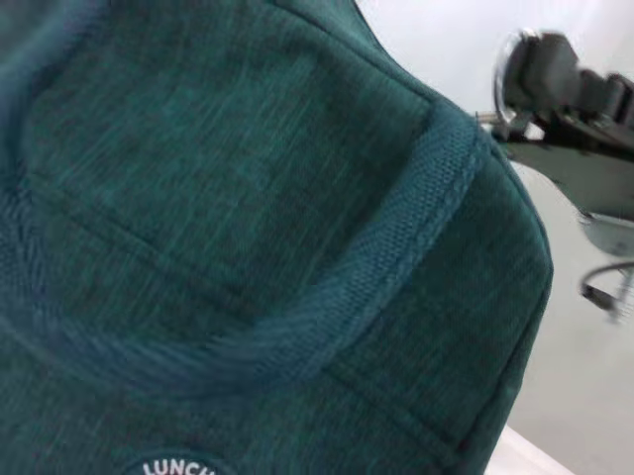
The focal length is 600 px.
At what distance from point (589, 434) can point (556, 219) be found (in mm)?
547

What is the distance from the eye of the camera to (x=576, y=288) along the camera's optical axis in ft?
5.099

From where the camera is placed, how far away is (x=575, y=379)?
60.40 inches

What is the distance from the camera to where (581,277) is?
155.0cm

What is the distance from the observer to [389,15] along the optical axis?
67.1cm

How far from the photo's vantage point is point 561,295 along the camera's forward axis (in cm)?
156.7

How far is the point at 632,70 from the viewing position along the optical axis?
1551 millimetres

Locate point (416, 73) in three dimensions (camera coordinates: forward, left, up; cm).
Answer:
(78.8, -13.8, 21.7)

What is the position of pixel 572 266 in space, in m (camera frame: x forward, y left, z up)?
(1.563, -0.672, -0.068)

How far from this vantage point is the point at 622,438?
1.481 meters

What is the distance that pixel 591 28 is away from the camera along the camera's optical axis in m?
1.272

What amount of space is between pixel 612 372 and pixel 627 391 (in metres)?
0.054

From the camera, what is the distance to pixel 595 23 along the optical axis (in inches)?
49.97

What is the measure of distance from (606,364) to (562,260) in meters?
0.277

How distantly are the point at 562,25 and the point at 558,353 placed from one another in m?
0.832

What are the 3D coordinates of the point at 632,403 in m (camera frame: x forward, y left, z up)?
(1.481, -0.783, -0.397)
